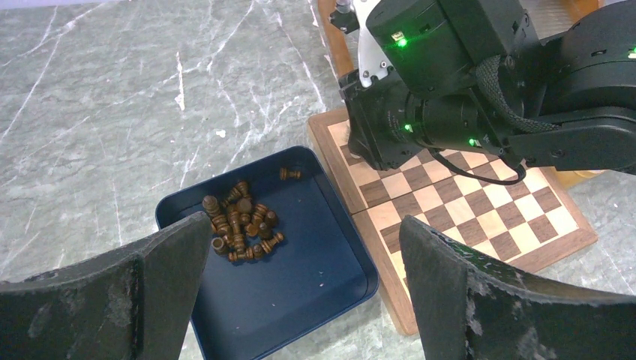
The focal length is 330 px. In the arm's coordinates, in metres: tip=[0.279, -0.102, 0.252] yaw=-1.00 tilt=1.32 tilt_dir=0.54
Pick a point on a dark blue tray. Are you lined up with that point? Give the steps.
Dark blue tray: pixel (268, 299)
Going straight down, the gripper lands at: (287, 286)
Offset right in the picture ≈ -0.021 m
Offset up in the picture ≈ -0.014 m
Picture right, in the arm's axes = (cos(yaw), sin(yaw)) = (cos(-1.00), sin(-1.00)) = (0.540, -0.841)
Picture up, in the arm's axes = (-sin(yaw), cos(yaw)) = (0.841, 0.540)
Move = offset right × picture right + offset up × picture up = -0.021 × (0.540, -0.841) + (-0.014) × (0.841, 0.540) = (-0.023, 0.010) m
New position = tip + move = (0.279, -0.102) + (-0.023, 0.010) = (0.256, -0.092) m
Distance to move = √((-0.023)² + 0.010²) = 0.025 m
Lined up (within 0.02 m)? 0.025 ≥ 0.02, so no
